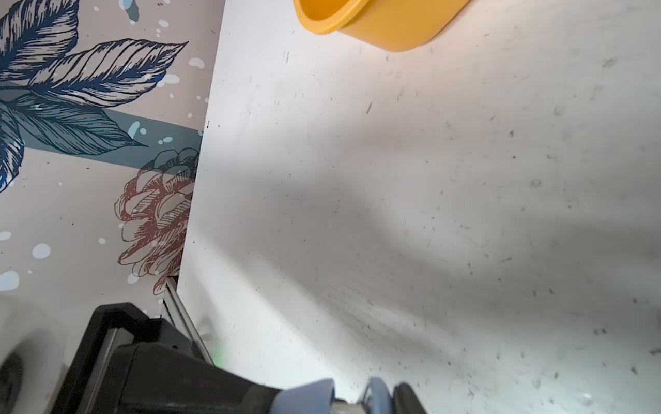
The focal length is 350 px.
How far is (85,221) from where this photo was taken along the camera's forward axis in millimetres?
587

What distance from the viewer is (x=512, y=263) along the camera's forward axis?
0.501ft

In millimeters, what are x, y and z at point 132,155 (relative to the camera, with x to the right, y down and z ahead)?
(-347, -84, 608)

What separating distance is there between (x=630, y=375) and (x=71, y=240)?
0.707m

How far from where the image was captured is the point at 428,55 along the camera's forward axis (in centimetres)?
20.5

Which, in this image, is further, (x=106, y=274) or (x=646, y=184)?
(x=106, y=274)

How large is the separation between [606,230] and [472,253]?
5.4 cm

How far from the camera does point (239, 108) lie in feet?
1.507

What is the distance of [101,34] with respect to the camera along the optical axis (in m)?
0.555

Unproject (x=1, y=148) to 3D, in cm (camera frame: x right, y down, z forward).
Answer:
(-48.8, -8.1, 51.4)

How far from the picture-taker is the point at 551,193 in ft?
0.469

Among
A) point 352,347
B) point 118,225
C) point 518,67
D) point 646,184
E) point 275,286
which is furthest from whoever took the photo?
point 118,225

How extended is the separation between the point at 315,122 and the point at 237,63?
25.3cm

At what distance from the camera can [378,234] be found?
0.221 meters

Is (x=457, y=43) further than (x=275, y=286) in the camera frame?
No

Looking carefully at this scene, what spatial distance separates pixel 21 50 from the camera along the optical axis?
1.667 ft

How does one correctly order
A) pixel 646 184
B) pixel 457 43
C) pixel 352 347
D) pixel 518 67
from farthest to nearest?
pixel 352 347 > pixel 457 43 > pixel 518 67 > pixel 646 184

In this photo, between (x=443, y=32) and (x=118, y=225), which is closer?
(x=443, y=32)

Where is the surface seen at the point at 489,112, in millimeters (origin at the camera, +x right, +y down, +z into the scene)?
(77, -43, 169)

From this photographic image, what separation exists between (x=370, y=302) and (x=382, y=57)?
15.3 centimetres

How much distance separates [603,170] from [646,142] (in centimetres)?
1.5

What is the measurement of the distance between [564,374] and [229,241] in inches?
14.57

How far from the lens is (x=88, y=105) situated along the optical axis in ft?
1.843
